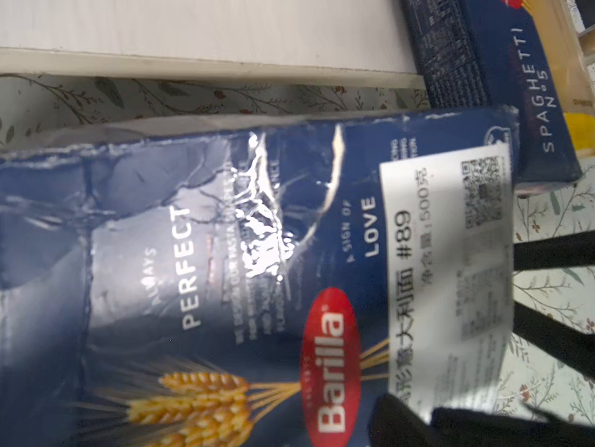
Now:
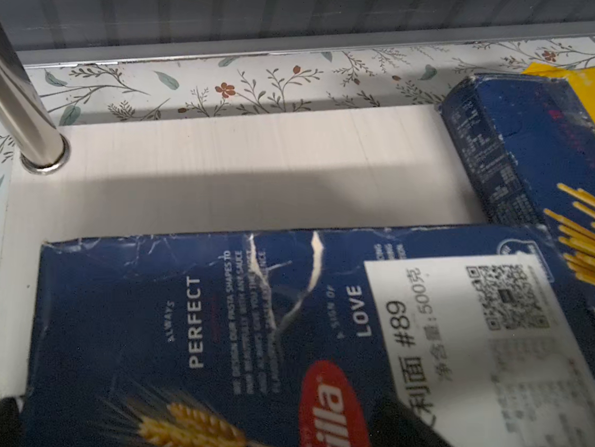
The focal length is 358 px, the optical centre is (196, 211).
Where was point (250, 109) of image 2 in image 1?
out of view
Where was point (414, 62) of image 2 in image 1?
out of view
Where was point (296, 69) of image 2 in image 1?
out of view
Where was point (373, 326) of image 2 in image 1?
moved
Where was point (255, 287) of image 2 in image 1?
moved
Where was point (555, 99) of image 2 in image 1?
out of view
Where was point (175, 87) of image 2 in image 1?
out of view
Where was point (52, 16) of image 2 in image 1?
out of view
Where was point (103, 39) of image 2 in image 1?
out of view
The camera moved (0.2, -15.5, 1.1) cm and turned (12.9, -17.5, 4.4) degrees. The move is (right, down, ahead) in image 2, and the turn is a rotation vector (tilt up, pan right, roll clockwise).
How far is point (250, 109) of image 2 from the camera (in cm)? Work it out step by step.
Match in image 1: out of view, so can't triangulate
Depth by eye ≈ 34.0 cm
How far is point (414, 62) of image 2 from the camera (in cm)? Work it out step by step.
Match in image 1: out of view, so can't triangulate
Depth by eye ≈ 37.9 cm
